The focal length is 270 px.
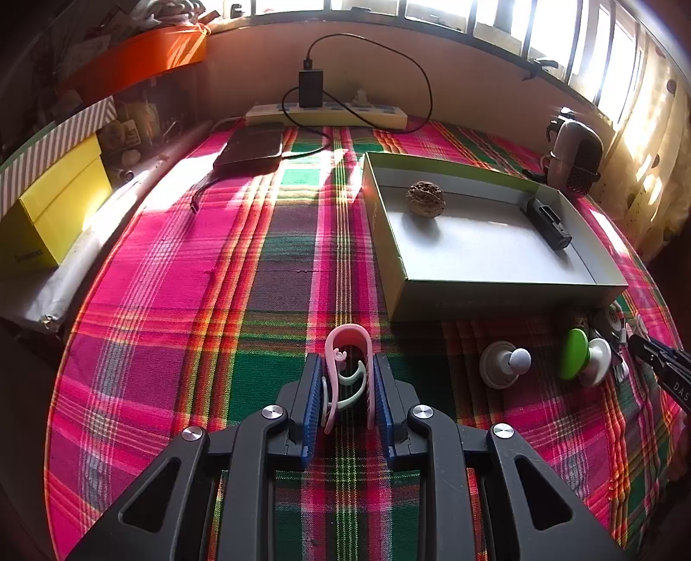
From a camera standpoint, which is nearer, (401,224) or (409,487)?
(409,487)

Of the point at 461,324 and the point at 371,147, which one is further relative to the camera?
the point at 371,147

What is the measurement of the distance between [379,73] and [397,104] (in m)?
0.076

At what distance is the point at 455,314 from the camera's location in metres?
0.145

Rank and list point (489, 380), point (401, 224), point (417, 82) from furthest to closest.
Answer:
point (417, 82), point (401, 224), point (489, 380)

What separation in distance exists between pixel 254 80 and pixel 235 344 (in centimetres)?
51.3

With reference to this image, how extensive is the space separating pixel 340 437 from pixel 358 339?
0.154 feet

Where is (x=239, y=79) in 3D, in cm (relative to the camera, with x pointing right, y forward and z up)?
(-20.7, 36.3, 41.8)

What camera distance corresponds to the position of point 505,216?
0.227 meters

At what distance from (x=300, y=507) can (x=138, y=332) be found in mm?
137

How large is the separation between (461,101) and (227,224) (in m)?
0.528

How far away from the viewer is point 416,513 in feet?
0.284

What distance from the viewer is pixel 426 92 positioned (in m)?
0.405

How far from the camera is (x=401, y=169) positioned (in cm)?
21.9

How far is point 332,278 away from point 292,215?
0.237ft

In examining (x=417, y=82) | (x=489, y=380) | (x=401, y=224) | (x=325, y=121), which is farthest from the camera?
(x=417, y=82)

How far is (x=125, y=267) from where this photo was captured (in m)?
0.159

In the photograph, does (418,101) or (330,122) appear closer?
(330,122)

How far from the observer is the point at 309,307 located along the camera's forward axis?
151 mm

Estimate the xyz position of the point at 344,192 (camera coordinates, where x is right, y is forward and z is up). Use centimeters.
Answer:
(-0.1, 22.4, 8.9)

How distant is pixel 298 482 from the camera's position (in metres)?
0.095

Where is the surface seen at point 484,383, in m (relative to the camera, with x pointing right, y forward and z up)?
(0.077, 0.127, -0.050)

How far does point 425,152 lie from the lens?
308 millimetres
